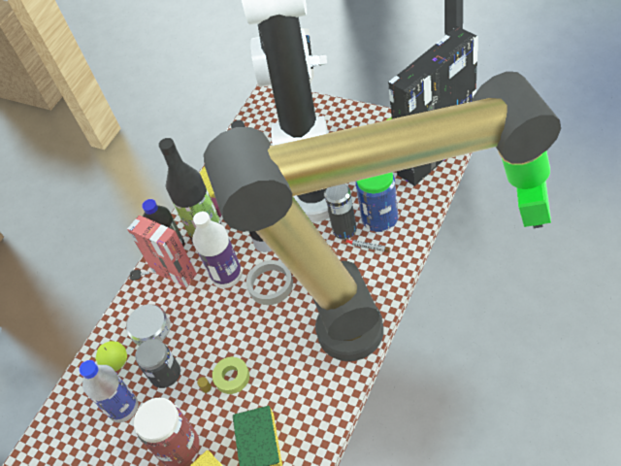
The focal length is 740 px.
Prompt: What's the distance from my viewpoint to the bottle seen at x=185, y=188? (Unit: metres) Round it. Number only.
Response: 1.5

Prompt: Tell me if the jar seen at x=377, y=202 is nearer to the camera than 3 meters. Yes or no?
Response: yes

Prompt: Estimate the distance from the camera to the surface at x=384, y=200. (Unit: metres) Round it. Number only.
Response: 1.5

